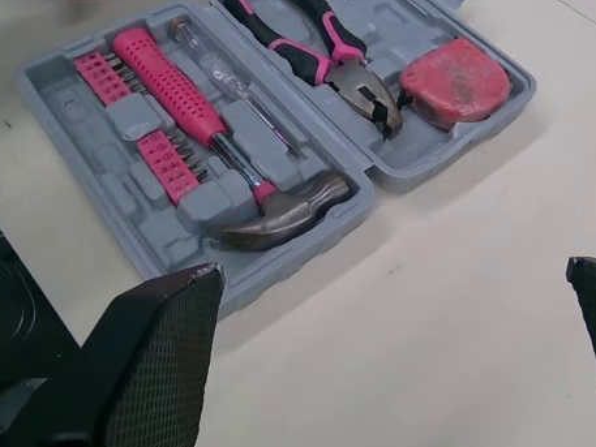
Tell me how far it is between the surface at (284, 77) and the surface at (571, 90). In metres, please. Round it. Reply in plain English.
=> About 0.19 m.
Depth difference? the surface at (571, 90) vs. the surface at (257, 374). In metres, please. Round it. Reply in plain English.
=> 0.09 m.
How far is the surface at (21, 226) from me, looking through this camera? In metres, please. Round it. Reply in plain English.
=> I'd estimate 0.29 m.
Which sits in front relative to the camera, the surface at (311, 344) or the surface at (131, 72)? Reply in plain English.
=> Closer: the surface at (311, 344)
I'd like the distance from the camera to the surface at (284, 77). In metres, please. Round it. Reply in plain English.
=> 0.31 m or so.
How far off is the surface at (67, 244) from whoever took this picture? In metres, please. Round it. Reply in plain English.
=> Looks like 0.28 m.
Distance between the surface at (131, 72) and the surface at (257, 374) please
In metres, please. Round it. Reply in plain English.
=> It comes to 0.20 m.
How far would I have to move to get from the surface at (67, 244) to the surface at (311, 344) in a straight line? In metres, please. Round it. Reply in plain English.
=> 0.14 m
